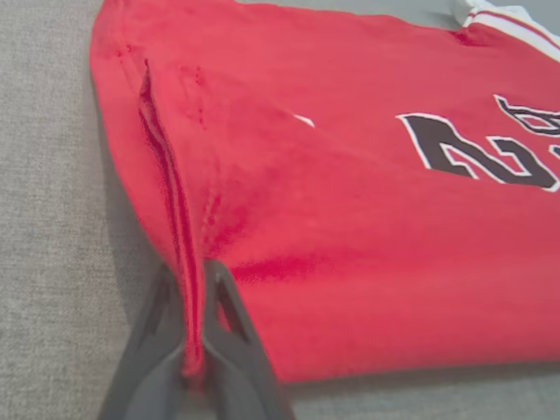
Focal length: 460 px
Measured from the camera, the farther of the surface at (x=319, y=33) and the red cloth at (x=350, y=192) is the surface at (x=319, y=33).
